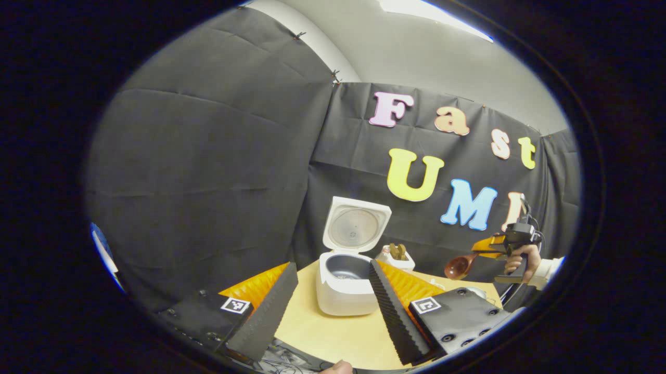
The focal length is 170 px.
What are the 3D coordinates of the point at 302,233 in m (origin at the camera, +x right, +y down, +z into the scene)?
(-0.252, 0.380, 1.227)

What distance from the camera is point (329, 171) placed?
120.6cm

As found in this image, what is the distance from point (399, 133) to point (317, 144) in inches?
25.29

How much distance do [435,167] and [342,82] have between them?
1.23 metres

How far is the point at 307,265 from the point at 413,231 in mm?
857

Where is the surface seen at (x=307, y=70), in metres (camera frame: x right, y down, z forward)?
(-0.203, -1.034, 0.933)

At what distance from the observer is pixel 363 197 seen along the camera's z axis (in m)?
1.11

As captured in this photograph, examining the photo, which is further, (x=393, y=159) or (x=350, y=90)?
(x=350, y=90)

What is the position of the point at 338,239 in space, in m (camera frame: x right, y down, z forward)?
(0.017, 0.249, 0.712)

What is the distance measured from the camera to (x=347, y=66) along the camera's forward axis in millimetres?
2166

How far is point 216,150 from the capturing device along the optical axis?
1.914 ft

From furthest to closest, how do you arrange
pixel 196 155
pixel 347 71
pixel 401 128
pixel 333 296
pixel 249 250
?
pixel 347 71 > pixel 401 128 > pixel 249 250 > pixel 196 155 > pixel 333 296

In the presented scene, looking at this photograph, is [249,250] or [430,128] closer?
[249,250]

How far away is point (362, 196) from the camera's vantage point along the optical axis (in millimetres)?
1115

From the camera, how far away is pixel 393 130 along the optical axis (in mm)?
1079

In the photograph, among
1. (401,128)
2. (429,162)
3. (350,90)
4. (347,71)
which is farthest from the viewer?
(347,71)

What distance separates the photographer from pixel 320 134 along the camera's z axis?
1277 mm

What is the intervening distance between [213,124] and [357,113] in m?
1.05

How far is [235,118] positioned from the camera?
0.62 m

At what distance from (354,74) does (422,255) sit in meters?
3.40

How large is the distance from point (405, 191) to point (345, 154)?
0.52 m

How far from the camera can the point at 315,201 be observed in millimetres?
1215

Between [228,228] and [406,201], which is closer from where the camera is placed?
[228,228]
